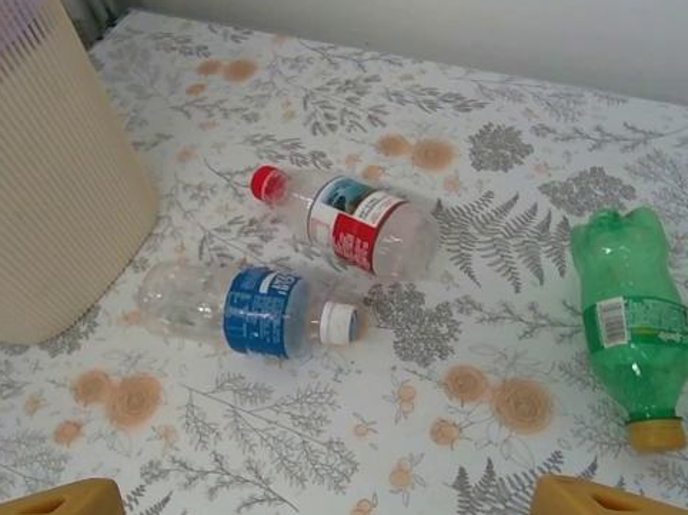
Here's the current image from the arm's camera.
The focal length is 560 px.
- Would turning the camera left swing it away from or toward the green bottle @ column 634, row 313?
A. toward B. away from
- B
- Suppose the green bottle @ column 634, row 313 moved straight down the image without any sideways drift. Would it end up in the right half of the frame?
A. no B. yes
- B
